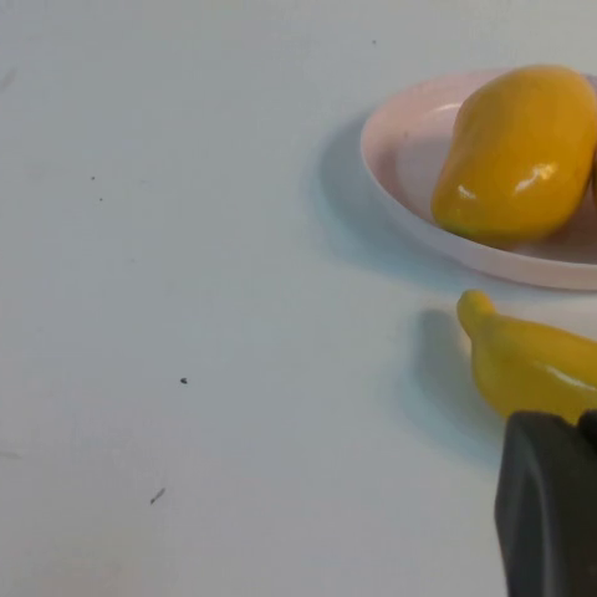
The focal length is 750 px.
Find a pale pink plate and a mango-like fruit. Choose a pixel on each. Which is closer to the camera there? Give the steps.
Pale pink plate: at (407, 133), depth ~ 41.0 cm
Mango-like fruit: at (514, 177), depth ~ 30.7 cm
Depths: 30.7 < 41.0
Closer: mango-like fruit
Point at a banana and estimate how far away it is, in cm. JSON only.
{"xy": [531, 366], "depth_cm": 24.7}
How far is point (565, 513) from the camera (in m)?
0.080
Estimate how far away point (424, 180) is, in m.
0.379
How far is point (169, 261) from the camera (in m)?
0.344
